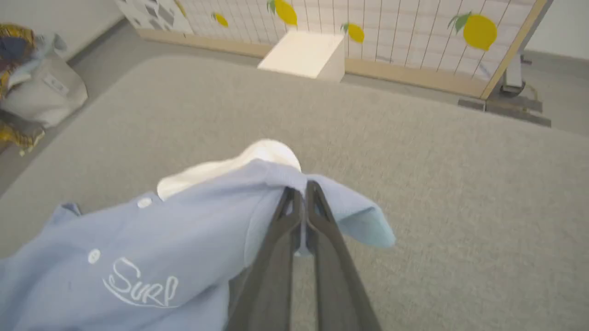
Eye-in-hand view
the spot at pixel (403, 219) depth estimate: 20.9 cm
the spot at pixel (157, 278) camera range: 15.1 cm
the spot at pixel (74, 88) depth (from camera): 112.3 cm
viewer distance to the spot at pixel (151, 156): 31.1 cm
